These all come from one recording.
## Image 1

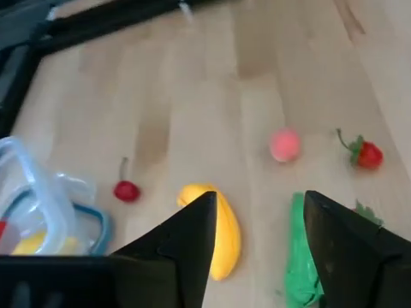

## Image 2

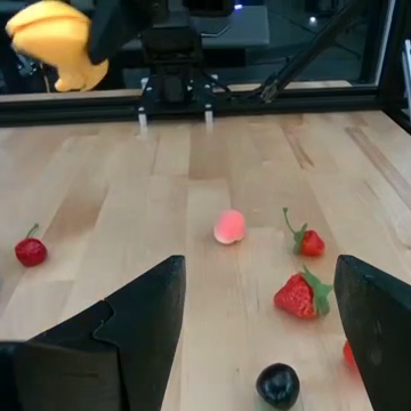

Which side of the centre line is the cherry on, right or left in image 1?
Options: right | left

left

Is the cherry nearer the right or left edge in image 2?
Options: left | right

left

